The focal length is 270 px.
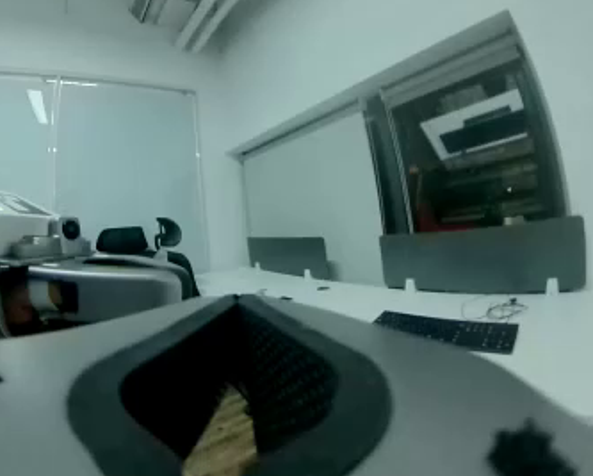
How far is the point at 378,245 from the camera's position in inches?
60.44

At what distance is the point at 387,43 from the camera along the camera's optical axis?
1.087 meters

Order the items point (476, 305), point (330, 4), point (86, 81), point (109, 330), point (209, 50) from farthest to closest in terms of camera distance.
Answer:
point (209, 50), point (86, 81), point (330, 4), point (476, 305), point (109, 330)

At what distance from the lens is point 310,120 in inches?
67.16

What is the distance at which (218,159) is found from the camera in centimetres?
222.8

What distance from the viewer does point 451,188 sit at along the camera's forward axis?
138.6cm

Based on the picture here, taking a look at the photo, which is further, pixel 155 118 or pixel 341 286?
pixel 155 118

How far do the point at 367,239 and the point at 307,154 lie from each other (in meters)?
0.697

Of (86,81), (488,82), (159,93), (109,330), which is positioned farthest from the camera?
(159,93)

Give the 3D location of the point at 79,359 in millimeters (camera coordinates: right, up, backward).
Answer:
(-53, -35, -57)

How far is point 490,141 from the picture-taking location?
1198 mm

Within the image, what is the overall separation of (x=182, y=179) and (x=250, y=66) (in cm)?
110.9

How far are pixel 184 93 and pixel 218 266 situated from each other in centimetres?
156.4

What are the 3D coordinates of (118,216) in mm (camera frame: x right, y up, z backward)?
(-1288, 98, -1716)

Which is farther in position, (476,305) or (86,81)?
(86,81)

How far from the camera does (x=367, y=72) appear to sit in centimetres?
120.4

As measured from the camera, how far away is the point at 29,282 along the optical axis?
0.475 feet

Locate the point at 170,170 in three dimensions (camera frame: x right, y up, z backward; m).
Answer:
(-1.015, 0.515, -1.965)

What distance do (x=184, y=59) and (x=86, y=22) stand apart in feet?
3.219

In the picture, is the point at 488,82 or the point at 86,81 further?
the point at 86,81

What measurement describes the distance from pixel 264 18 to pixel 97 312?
231.5 centimetres

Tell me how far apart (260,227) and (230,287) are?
0.747 meters

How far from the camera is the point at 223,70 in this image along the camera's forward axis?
2.183 metres
